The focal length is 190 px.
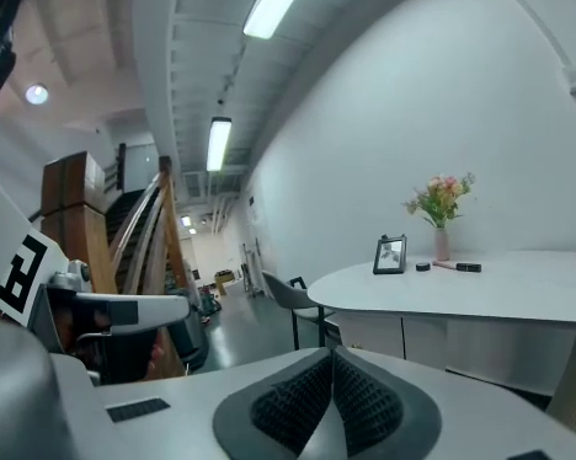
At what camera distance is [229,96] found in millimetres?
1953

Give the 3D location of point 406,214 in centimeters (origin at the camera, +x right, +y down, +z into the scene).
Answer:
(59.2, -9.3, 82.3)

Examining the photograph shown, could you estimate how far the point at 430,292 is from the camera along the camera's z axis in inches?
13.56

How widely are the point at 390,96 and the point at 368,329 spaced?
111.9 cm

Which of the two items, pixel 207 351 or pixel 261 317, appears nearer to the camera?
pixel 207 351

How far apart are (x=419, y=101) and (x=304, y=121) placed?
107.6cm

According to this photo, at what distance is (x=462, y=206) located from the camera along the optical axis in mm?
569

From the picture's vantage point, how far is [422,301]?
314mm

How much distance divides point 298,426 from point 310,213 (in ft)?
5.433

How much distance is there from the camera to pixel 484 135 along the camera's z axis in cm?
44.7

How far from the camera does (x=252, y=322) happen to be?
99.85 inches

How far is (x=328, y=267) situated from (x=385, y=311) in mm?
1225

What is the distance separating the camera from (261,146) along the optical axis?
2678 mm

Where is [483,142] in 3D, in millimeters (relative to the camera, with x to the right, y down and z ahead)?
(720, -384, 456)

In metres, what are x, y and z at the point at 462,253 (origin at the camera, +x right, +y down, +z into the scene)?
(0.731, 0.082, 0.573)

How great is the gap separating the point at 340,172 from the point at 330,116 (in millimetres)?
447

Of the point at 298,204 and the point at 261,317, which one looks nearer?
the point at 298,204

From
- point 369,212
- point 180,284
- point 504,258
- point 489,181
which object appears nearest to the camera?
point 504,258

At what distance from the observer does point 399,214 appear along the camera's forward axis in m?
0.866

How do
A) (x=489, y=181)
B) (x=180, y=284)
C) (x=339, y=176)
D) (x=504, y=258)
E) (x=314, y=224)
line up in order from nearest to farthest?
(x=504, y=258) < (x=489, y=181) < (x=339, y=176) < (x=314, y=224) < (x=180, y=284)

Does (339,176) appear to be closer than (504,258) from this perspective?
No

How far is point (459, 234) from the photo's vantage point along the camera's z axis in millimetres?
586

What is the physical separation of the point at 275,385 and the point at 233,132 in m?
3.097
